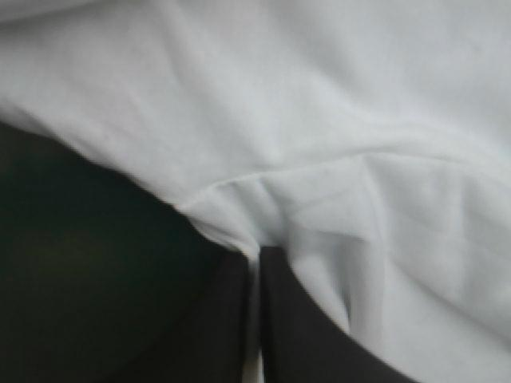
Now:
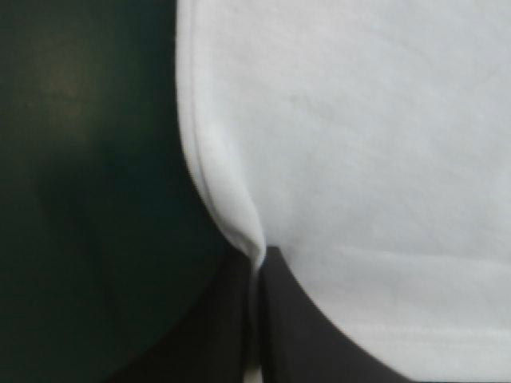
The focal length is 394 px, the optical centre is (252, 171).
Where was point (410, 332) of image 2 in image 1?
out of view
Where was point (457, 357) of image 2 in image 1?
out of view
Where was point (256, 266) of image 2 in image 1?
on the gripper
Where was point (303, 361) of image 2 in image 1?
on the gripper
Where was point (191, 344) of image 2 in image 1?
on the gripper
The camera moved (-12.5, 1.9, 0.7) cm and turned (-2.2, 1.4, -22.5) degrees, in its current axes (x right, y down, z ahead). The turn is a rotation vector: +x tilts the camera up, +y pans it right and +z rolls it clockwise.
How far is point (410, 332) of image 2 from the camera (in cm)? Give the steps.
In image 1: out of view, so can't triangulate
Depth ≈ 12.7 cm
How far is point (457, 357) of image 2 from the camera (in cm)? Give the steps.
In image 1: out of view, so can't triangulate
Depth ≈ 13.1 cm
